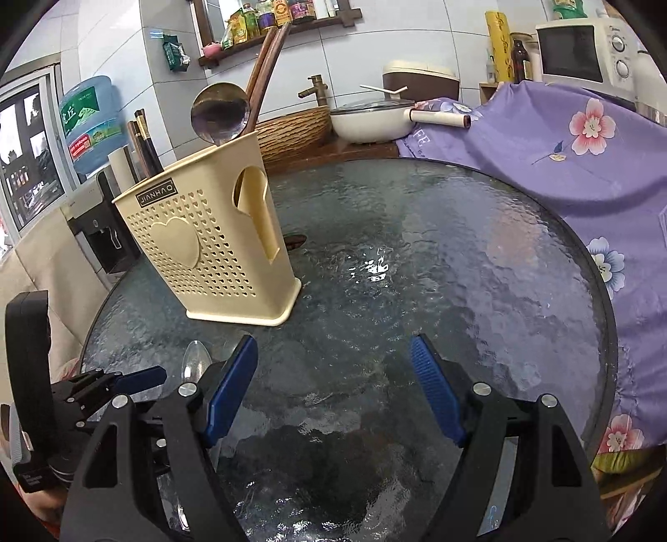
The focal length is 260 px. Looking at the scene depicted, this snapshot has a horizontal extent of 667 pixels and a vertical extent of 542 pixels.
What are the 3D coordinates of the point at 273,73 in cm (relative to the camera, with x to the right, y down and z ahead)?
(-27.3, -90.2, 90.2)

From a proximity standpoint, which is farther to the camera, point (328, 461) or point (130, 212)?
point (130, 212)

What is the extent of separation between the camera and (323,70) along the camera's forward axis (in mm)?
888

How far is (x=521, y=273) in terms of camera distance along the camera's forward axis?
20.6 cm

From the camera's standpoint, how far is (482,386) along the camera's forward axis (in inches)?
2.76

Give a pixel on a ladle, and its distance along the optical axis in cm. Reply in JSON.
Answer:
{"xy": [221, 113], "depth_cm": 15.3}

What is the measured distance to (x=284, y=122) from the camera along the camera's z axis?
0.697 meters

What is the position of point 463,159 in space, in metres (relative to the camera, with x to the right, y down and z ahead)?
(0.356, -0.300, 0.589)

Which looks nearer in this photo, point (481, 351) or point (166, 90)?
point (481, 351)

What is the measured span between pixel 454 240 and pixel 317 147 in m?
0.695

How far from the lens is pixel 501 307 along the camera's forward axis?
184 mm

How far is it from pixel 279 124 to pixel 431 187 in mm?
545

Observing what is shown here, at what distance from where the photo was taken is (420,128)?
0.652m

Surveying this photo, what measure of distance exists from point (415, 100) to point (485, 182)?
1.887 feet

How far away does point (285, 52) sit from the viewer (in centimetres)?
83.2

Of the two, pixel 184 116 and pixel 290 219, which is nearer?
pixel 290 219

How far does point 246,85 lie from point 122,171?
0.703m

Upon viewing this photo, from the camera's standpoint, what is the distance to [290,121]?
0.699 m
